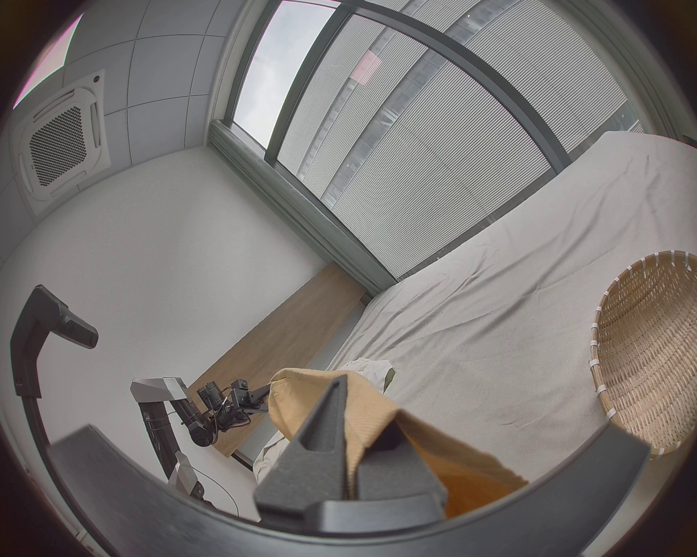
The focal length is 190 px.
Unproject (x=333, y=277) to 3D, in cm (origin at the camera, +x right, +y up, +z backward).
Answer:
(-12.1, 1.2, -153.2)

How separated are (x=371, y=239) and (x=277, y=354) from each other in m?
1.064

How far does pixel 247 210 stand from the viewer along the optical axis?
58.60 inches

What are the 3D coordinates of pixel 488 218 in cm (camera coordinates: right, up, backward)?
(83.8, 36.3, -92.8)

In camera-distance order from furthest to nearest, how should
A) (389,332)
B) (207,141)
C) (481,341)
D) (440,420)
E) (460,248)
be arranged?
(207,141) → (460,248) → (389,332) → (481,341) → (440,420)

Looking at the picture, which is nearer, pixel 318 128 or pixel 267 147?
pixel 318 128

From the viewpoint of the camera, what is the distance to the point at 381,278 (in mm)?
1484

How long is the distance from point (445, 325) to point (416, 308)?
0.872ft

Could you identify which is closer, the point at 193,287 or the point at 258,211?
the point at 193,287

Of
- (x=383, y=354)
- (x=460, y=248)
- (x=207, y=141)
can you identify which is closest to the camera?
(x=383, y=354)

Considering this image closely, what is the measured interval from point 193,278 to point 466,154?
1841 millimetres

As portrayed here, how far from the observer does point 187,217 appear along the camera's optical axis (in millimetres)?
1177

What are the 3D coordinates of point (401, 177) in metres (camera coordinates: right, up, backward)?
(0.344, 0.658, -1.095)

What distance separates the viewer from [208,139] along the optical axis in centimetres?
151.3

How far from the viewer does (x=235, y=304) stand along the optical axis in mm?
1100

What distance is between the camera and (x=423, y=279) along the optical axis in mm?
1052

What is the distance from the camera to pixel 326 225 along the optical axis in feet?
4.684

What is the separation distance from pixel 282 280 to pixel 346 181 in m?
0.882

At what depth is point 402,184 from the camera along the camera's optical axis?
1.120m

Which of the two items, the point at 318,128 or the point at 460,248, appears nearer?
the point at 460,248

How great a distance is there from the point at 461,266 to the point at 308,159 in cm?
139.5

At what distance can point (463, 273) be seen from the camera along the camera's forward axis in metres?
0.720

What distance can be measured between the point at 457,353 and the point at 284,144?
1.908 m
